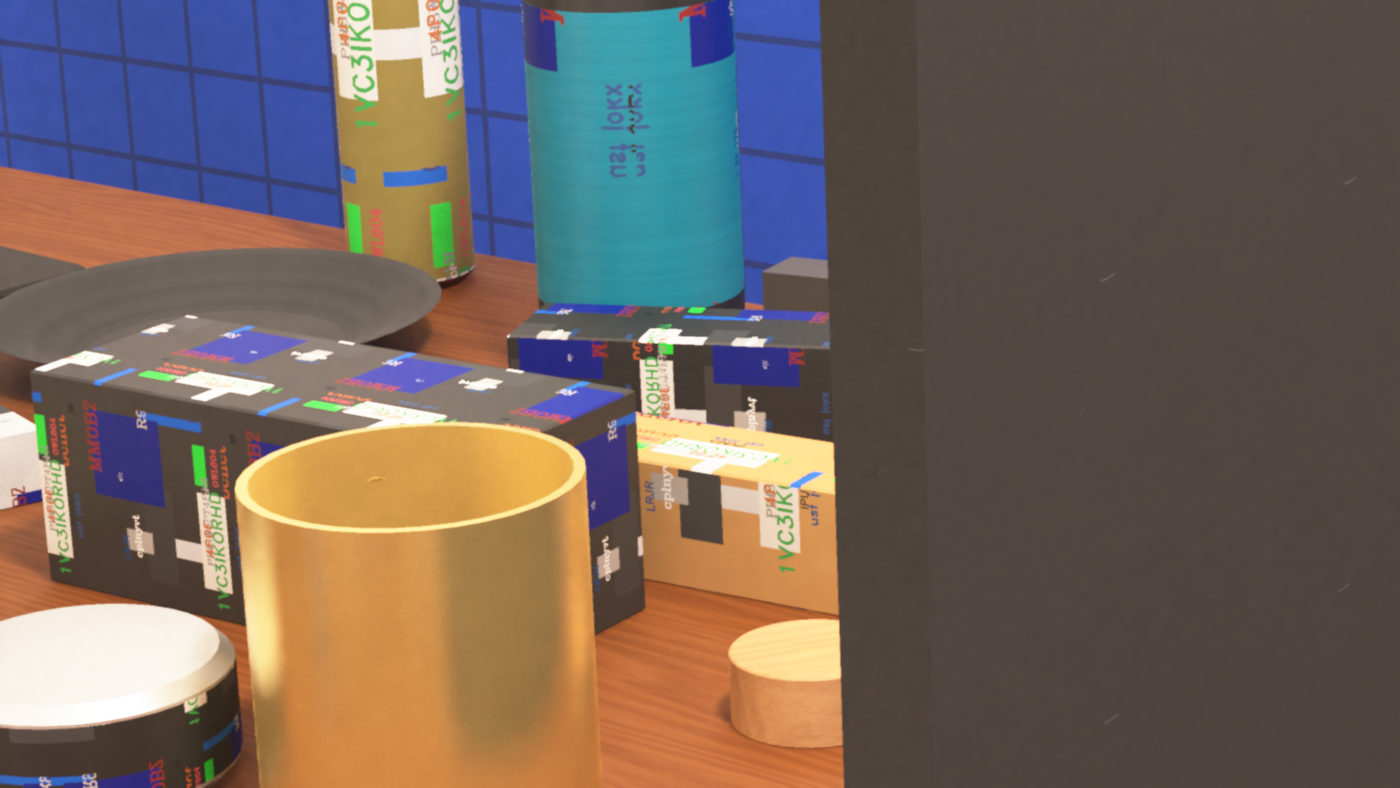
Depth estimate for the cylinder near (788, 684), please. About 37.4 in.
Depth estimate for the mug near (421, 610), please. About 34.2 in.
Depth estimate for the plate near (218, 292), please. About 55.7 in.
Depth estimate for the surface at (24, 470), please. About 46.6 in.
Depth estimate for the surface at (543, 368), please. About 47.2 in.
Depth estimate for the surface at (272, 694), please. About 35.3 in.
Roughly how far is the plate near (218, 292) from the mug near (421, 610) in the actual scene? About 22.4 in.
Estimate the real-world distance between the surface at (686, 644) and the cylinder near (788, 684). About 3.6 in.
